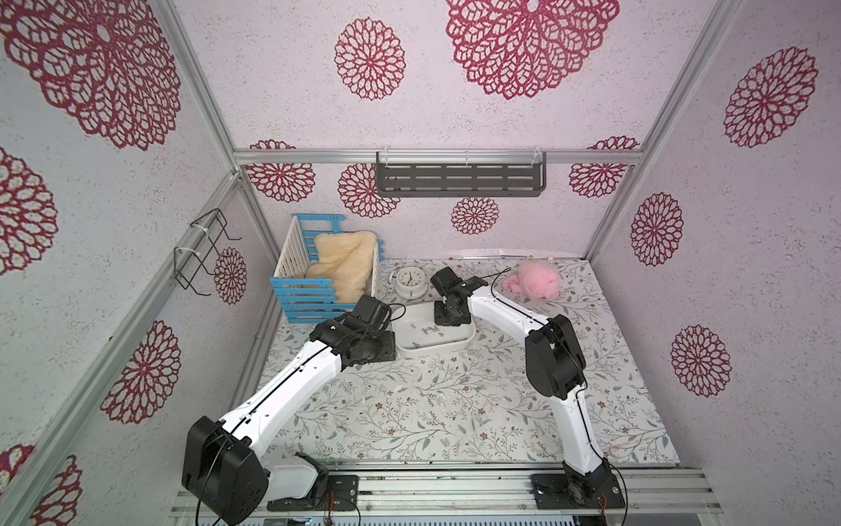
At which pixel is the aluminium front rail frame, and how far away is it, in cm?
(467, 492), 76.7 cm
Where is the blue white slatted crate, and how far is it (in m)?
(305, 301), 1.122 m
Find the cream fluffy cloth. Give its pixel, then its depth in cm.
(347, 258), 111.1 cm
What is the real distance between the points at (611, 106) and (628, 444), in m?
0.88
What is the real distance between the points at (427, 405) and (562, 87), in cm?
90.0
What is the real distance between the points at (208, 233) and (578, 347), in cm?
87.3
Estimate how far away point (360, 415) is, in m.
0.87
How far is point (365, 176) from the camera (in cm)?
102.9
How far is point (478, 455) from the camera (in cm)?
81.0
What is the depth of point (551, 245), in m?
1.25
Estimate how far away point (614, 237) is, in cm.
113.5
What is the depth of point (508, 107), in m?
0.87
